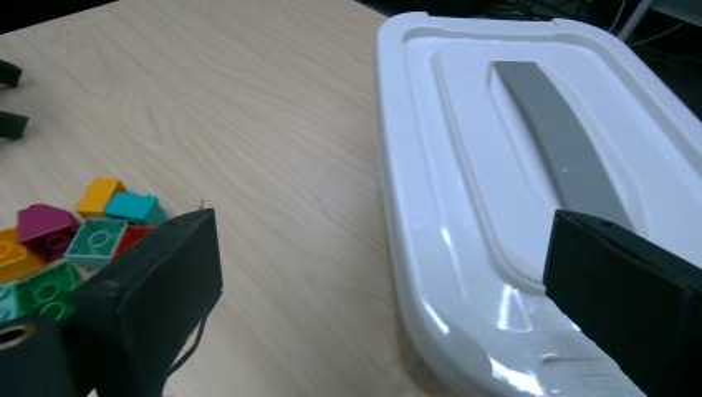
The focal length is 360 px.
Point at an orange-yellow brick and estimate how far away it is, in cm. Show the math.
Pixel: (106, 186)
Edge pixels: (82, 216), (115, 179)
Size in the image = sqrt((115 - 82)^2 + (216 - 179)^2) = 50 px
True size: about 3.4 cm
Distance from the camera = focal length * true size / size in the image = 360 * 3.4 / 50 = 24.5 cm
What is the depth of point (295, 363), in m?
0.23
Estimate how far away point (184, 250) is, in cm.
7.3
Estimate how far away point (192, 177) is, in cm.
31.8
